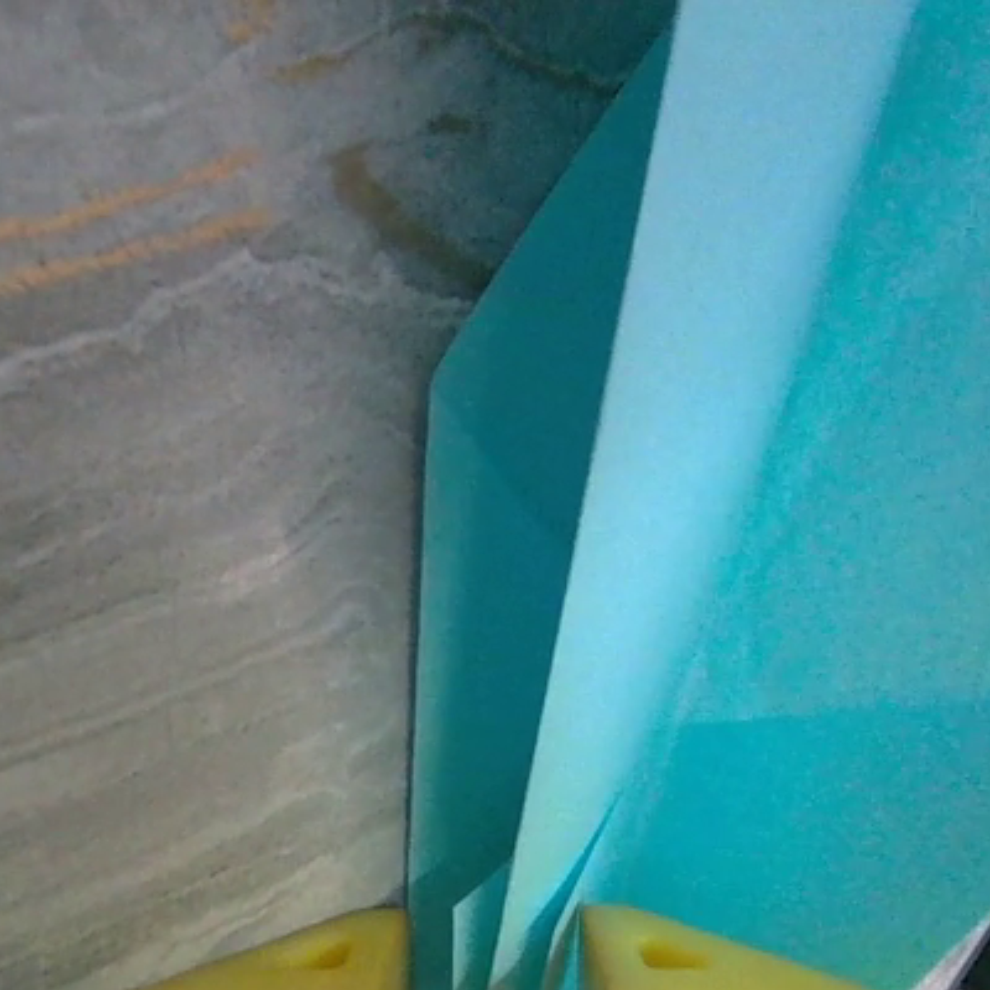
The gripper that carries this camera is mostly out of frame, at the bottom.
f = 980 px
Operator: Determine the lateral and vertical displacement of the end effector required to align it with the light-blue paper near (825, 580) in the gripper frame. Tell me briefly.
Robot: Translate 3.3 cm right and 3.2 cm up.
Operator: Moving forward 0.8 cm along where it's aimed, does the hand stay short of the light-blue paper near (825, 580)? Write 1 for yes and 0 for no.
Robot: 1
